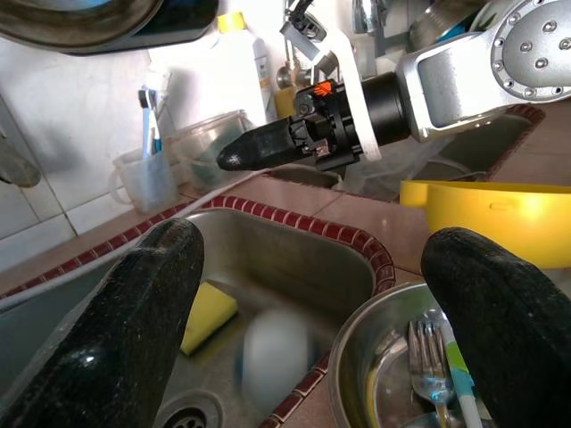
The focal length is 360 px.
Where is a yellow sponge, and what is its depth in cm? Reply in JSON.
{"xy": [215, 307], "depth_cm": 50.7}
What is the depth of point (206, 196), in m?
0.508
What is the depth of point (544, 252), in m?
0.204
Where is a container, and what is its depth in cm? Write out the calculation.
Location: (147, 178)
Opposite edges: (130, 151), (151, 212)
Size in the image = sqrt((151 - 130)^2 + (212 - 151)^2) = 65 px
Real size ≈ 9.4 cm
Depth = focal length * real size / size in the image = 360 * 9.4 / 65 = 52.1 cm
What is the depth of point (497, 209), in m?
0.204
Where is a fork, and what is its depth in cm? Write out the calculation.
Location: (431, 379)
Opposite edges: (411, 378), (447, 370)
Size in the image = sqrt((447 - 411)^2 + (378 - 370)^2) = 37 px
Real size ≈ 2.1 cm
Depth = focal length * real size / size in the image = 360 * 2.1 / 37 = 20.4 cm
